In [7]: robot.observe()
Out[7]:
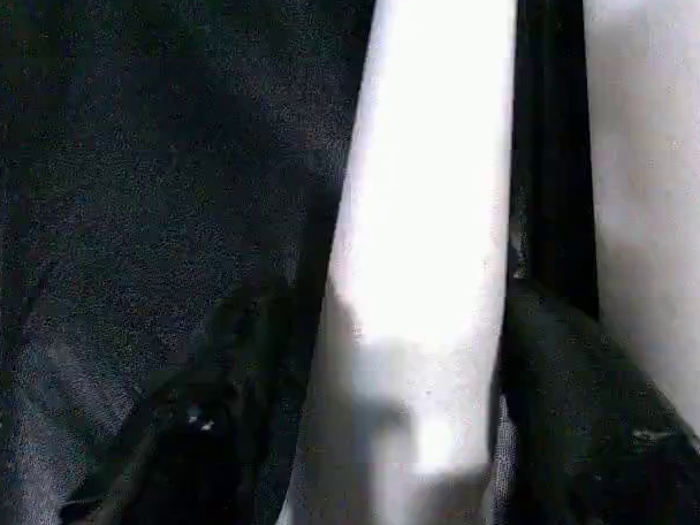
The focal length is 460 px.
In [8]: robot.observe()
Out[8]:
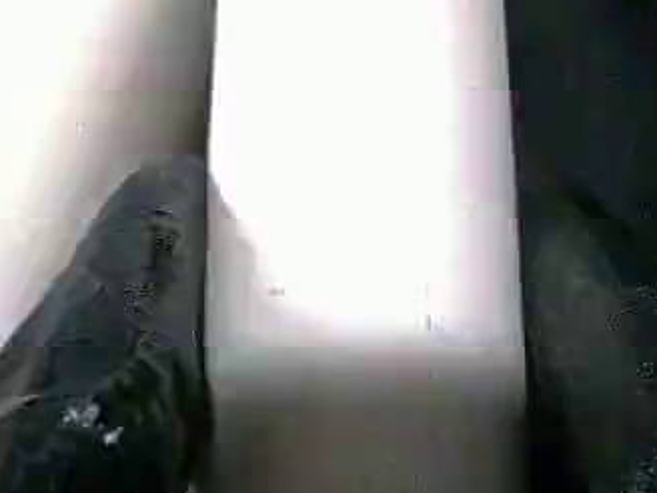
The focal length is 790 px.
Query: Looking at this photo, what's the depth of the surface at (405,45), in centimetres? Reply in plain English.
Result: I'd estimate 8.6 cm.
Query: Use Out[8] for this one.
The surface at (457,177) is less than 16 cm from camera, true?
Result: Yes.
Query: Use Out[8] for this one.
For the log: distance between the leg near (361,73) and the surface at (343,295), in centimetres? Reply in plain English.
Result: I'd say 2.4 cm.
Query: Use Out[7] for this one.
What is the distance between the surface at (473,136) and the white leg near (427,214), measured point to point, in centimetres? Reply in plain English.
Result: About 2.1 cm.
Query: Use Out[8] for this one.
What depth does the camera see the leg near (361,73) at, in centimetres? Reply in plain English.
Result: Approximately 8.6 cm.
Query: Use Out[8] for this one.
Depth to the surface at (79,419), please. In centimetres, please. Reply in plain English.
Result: Looks like 6.4 cm.
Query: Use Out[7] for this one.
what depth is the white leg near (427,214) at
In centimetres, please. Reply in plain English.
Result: 9.1 cm.
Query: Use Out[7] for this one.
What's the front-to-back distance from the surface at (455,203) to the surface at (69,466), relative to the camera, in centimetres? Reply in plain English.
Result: Depth difference is 2.7 cm.
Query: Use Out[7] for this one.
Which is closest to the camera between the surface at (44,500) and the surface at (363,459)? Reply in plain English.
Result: Going with the surface at (363,459).
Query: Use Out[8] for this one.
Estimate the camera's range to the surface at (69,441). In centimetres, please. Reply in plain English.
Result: It's roughly 6.2 cm from the lens.
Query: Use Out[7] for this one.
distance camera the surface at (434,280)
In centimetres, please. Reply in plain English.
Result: Its depth is about 8.8 cm.
